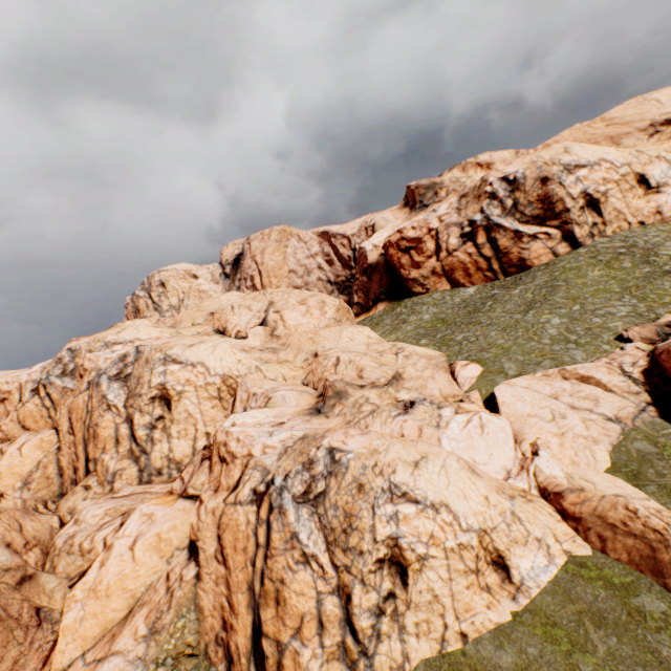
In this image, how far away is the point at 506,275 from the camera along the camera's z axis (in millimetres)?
45406

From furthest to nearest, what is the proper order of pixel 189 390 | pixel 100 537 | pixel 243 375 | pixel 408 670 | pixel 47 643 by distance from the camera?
pixel 243 375, pixel 189 390, pixel 100 537, pixel 47 643, pixel 408 670

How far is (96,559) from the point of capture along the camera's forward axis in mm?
19484

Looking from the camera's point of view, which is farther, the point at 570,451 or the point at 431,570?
the point at 570,451

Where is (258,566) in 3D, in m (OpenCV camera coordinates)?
(-3.36, 10.09, 14.64)

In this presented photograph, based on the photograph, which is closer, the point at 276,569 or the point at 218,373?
the point at 276,569

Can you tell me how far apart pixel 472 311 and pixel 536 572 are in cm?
3077

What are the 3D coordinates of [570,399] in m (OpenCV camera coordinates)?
(15.34, 4.20, 21.86)

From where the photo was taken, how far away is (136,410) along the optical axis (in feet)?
101

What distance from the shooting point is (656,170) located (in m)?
44.4

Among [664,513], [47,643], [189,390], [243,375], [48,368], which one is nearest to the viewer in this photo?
[664,513]

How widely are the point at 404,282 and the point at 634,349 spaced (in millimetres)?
34931

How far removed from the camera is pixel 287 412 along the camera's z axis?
27172 millimetres

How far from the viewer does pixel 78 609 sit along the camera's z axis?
17547 mm

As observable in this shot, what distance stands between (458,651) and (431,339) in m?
29.7

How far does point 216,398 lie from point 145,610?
56.6ft

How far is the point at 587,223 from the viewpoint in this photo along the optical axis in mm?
42125

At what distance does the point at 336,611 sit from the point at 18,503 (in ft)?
79.4

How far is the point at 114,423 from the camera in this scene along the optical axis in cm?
3127

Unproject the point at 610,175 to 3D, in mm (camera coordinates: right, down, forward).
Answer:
(34786, -20209, 42406)

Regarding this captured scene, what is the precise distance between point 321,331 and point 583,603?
34.2 metres

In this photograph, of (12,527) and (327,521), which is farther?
(12,527)

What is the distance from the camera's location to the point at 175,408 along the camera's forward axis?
31.2 meters
